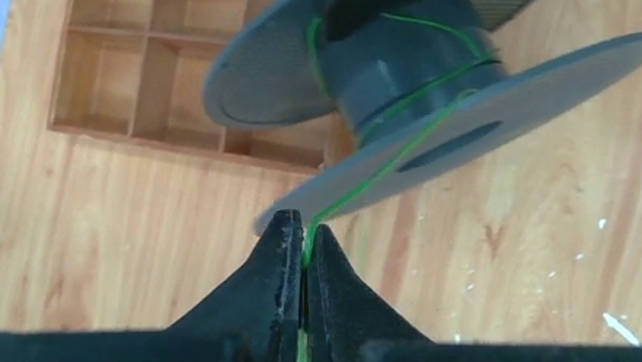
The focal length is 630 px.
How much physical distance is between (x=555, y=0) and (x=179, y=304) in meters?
0.376

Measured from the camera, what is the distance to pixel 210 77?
10.21 inches

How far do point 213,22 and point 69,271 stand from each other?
26.3cm

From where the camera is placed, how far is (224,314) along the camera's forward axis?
86mm

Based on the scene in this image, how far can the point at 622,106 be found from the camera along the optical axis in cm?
41.4

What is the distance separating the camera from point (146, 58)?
49.5cm

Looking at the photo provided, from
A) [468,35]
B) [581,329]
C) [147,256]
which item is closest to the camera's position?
[468,35]

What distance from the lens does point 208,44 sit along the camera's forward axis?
0.490m

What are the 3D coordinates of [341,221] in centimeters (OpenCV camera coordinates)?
(1.5, 3.0, 48.2)

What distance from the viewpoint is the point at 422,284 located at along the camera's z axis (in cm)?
45.9

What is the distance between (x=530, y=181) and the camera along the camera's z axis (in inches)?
17.08

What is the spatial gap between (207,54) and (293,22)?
296mm

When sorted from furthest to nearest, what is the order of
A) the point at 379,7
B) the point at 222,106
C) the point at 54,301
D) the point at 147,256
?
the point at 54,301 → the point at 147,256 → the point at 222,106 → the point at 379,7

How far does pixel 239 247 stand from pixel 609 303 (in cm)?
27.3

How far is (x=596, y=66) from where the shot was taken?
0.245 m

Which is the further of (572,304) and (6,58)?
(6,58)

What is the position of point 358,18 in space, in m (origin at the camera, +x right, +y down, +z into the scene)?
(0.015, -0.064, 0.246)

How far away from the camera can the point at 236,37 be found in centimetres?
24.0

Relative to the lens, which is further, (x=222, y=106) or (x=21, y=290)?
(x=21, y=290)

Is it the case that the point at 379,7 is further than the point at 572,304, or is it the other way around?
the point at 572,304

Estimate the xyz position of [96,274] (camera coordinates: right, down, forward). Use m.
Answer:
(-0.202, 0.083, 0.563)

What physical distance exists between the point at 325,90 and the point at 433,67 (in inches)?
2.49

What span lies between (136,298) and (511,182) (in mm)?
328
